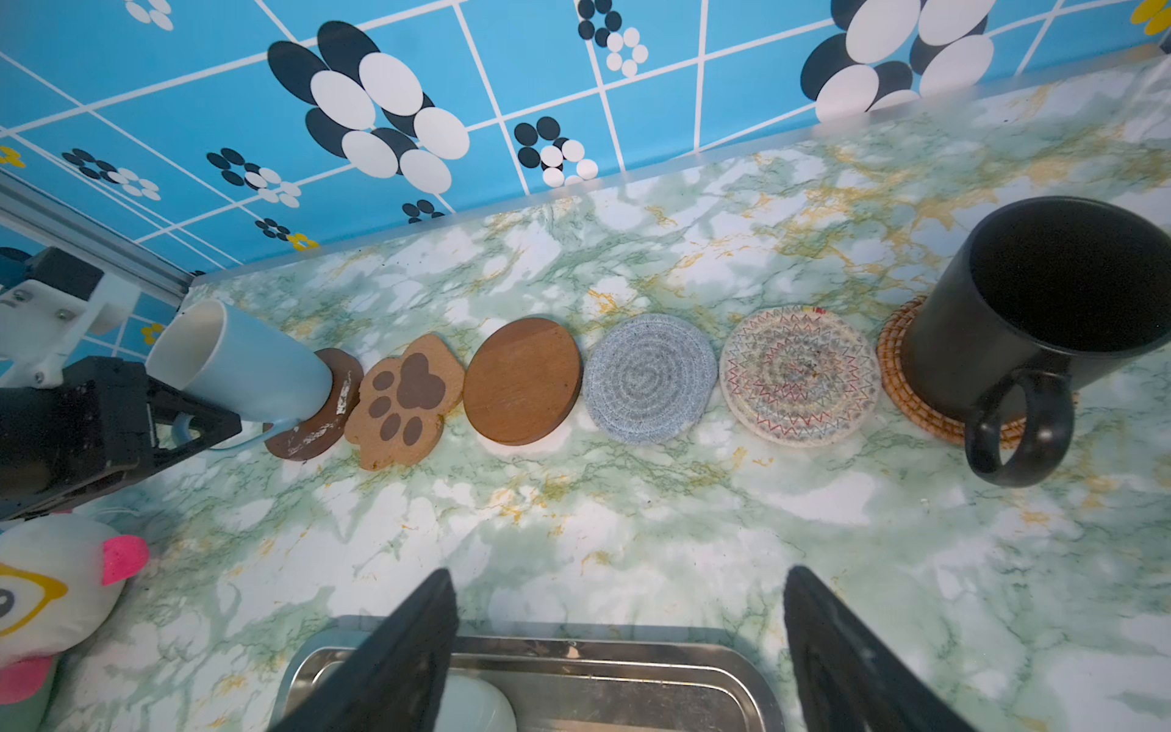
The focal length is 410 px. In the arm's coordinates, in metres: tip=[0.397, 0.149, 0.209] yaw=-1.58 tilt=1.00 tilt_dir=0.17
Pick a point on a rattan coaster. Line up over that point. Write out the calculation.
Rattan coaster: at (893, 355)
Where the gripper would land: (688, 601)
Offset right in the image ~ 0.154 m
Offset up in the image ~ 0.142 m
Image right, in the arm's axes = (cos(yaw), sin(yaw)) = (cos(-1.58), sin(-1.58)) = (-0.009, -1.000)
Image up, in the arm's axes = (-sin(yaw), cos(yaw)) = (1.000, -0.009)
Move = offset right * image right + offset up * image up = 0.154 * (-0.009, -1.000) + 0.142 * (1.000, -0.009) = (0.141, -0.155) m
Goal = tip + move = (0.397, 0.149) + (0.141, -0.155) = (0.538, -0.006) m
Length of the move = sqrt(0.141**2 + (-0.155)**2) = 0.210 m
Lined up already (within 0.02 m)? 0.210 >= 0.02, so no
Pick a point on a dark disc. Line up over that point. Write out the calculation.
Dark disc: at (316, 418)
Where the gripper would land: (688, 601)
Offset right in the image ~ -0.348 m
Offset up in the image ~ 0.142 m
Image right, in the arm's axes = (cos(yaw), sin(yaw)) = (cos(-1.58), sin(-1.58)) = (-0.009, -1.000)
Image up, in the arm's axes = (-sin(yaw), cos(yaw)) = (1.000, -0.009)
Move = offset right * image right + offset up * image up = -0.348 * (-0.009, -1.000) + 0.142 * (1.000, -0.009) = (0.145, 0.347) m
Goal = tip + move = (0.397, 0.149) + (0.145, 0.347) = (0.542, 0.496) m
Length of the move = sqrt(0.145**2 + 0.347**2) = 0.376 m
Lined up already (within 0.02 m)? 0.376 >= 0.02, so no
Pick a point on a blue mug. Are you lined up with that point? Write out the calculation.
Blue mug: at (254, 373)
Where the gripper would land: (688, 601)
Offset right in the image ~ -0.333 m
Offset up in the image ~ 0.148 m
Image right, in the arm's axes = (cos(yaw), sin(yaw)) = (cos(-1.58), sin(-1.58)) = (-0.009, -1.000)
Image up, in the arm's axes = (-sin(yaw), cos(yaw)) = (1.000, -0.009)
Move = offset right * image right + offset up * image up = -0.333 * (-0.009, -1.000) + 0.148 * (1.000, -0.009) = (0.151, 0.332) m
Goal = tip + move = (0.397, 0.149) + (0.151, 0.332) = (0.548, 0.481) m
Length of the move = sqrt(0.151**2 + 0.332**2) = 0.365 m
Lined up (within 0.02 m)? 0.365 >= 0.02, so no
